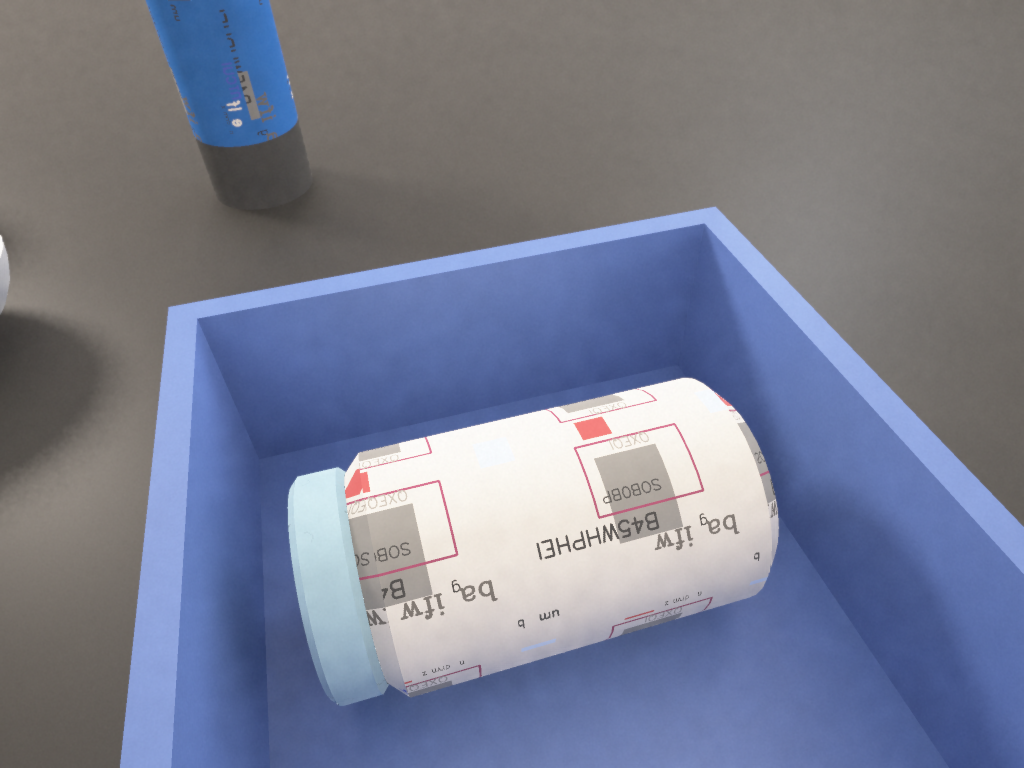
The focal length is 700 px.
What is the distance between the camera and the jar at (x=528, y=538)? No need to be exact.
Approximately 18 cm.
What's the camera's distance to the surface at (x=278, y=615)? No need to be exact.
Approximately 23 cm.
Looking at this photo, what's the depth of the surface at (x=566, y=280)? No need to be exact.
Approximately 26 cm.
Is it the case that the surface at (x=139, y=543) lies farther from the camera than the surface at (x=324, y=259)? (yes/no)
No.
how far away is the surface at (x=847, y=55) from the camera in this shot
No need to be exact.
Approximately 57 cm.
